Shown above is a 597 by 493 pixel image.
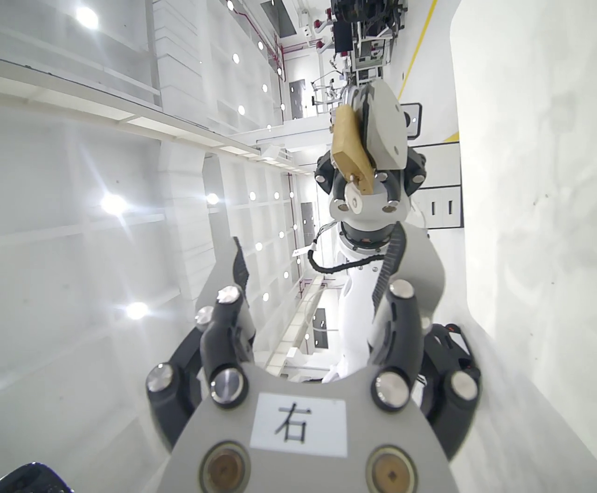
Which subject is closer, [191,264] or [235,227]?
[191,264]

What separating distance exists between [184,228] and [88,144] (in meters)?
1.75

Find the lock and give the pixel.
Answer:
[349, 144]

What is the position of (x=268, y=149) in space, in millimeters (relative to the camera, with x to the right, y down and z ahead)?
(-790, -2183, 5633)

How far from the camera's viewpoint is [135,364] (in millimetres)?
3416

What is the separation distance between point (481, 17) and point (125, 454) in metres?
5.82

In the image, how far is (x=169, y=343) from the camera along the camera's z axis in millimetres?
3941

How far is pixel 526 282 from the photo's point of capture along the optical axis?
0.933ft

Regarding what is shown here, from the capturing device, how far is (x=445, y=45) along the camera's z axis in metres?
2.01

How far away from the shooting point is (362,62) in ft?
15.17

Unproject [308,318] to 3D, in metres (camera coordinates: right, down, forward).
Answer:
(0.283, 2.730, 7.369)

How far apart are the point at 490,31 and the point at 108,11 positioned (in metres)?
5.00

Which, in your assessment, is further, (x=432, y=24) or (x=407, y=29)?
(x=407, y=29)

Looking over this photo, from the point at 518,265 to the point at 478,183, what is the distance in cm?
16.5

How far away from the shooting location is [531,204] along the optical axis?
0.860 feet

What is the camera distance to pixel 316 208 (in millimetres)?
7727

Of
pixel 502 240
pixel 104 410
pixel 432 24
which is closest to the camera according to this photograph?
pixel 502 240

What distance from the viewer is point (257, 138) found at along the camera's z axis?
18.317 ft
